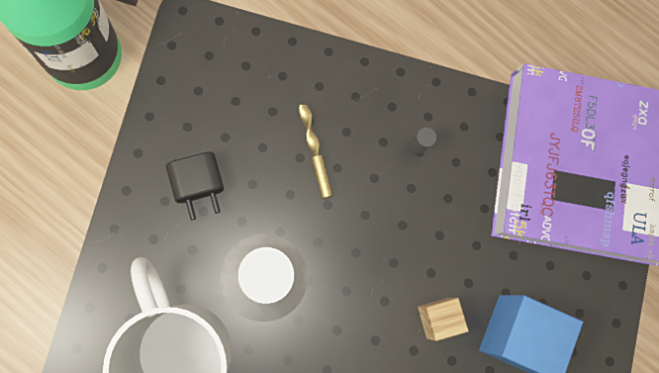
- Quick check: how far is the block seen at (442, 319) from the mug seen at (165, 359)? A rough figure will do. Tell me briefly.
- approx 21 cm
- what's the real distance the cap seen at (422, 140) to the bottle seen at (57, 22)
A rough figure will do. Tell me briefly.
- Around 27 cm.
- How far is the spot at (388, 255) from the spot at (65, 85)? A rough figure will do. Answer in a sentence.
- I'd say 29 cm.
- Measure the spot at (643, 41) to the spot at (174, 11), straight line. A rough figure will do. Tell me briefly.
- Somewhere around 40 cm.
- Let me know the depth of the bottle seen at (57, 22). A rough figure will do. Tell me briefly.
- Roughly 38 cm.
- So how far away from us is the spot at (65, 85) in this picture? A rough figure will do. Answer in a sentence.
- The depth is 47 cm.
